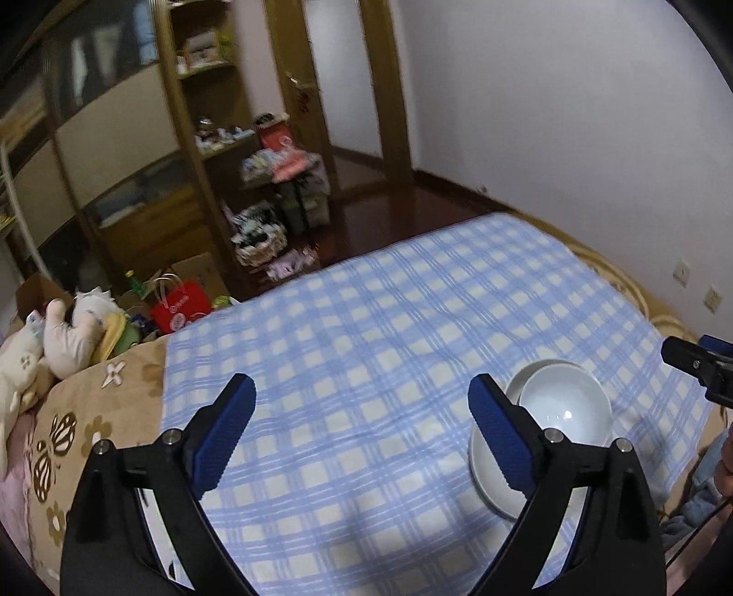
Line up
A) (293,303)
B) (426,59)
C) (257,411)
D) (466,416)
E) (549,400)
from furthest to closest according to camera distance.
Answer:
(426,59) > (293,303) > (257,411) > (466,416) > (549,400)

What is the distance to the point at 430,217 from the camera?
1.73m

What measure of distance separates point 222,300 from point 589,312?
3.976 ft

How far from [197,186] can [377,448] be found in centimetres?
131.7

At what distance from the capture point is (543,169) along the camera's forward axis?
112.5 centimetres

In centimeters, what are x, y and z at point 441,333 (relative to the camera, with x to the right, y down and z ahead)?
(11.7, 5.1, 40.6)

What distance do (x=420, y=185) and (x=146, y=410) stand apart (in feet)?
7.57

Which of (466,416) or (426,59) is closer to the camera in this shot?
(466,416)

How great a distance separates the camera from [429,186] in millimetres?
2101

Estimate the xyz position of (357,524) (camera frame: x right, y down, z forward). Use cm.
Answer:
(-0.6, 24.4, 23.5)

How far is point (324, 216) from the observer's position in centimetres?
170.6

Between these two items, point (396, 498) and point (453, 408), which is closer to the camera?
point (396, 498)

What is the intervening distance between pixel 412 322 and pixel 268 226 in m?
1.15

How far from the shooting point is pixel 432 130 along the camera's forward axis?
69.91 inches

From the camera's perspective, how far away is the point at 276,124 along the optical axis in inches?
56.64

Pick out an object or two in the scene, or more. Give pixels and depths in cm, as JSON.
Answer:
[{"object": "red bag", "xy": [181, 307], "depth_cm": 91.8}]

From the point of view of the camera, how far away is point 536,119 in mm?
1000

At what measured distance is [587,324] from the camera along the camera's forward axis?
35.7cm
